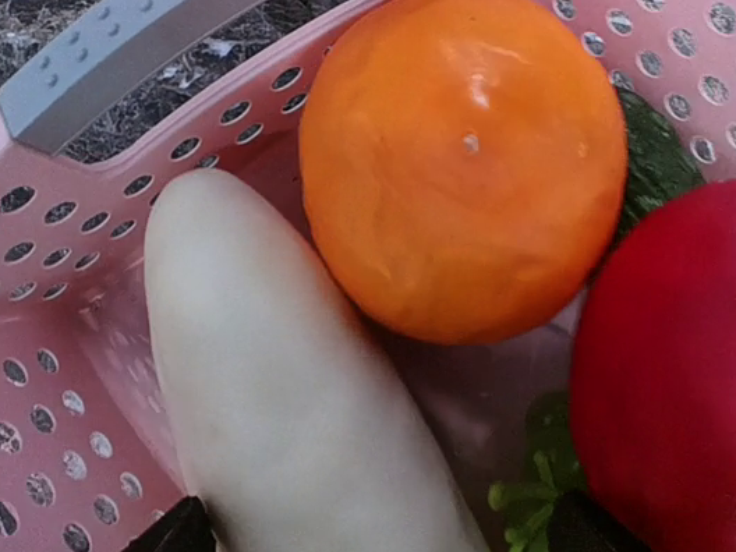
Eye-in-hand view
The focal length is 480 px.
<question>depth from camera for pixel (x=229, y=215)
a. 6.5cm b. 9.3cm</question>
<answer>b</answer>
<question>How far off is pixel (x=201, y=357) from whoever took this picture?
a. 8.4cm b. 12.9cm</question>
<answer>a</answer>
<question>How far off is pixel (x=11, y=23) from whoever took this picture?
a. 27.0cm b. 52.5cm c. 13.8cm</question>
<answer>c</answer>
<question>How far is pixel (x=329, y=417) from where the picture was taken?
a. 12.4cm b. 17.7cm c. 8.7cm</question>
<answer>c</answer>
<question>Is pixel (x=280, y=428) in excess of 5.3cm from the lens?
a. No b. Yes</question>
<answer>b</answer>
